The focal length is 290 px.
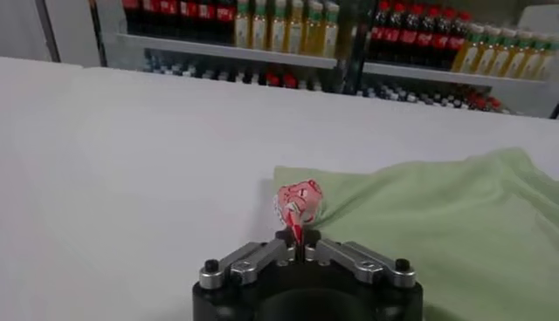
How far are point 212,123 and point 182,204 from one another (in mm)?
168

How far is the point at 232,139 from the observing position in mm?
367

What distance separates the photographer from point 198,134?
1.204 ft

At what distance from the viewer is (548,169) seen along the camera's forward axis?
0.40 meters

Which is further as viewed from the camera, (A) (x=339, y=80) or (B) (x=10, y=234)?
(A) (x=339, y=80)

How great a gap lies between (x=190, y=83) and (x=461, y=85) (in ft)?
5.07

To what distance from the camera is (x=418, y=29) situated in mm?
1187

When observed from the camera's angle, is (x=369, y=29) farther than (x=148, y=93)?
Yes

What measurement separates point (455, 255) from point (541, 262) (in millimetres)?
80

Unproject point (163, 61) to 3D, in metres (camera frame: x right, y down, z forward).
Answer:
(-0.558, -0.499, 1.379)

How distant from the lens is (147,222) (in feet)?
0.77

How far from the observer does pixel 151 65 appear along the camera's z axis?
52.22 inches

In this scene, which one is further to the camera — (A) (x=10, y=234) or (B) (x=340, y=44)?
(B) (x=340, y=44)

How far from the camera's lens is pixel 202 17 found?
1.12m

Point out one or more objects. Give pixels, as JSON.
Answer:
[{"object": "checkered fabric", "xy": [299, 202]}]

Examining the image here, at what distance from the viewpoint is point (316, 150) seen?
36.9cm

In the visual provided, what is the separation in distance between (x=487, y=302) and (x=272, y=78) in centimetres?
118.7

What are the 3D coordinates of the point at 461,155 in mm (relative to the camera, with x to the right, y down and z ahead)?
(256, -13, 403)
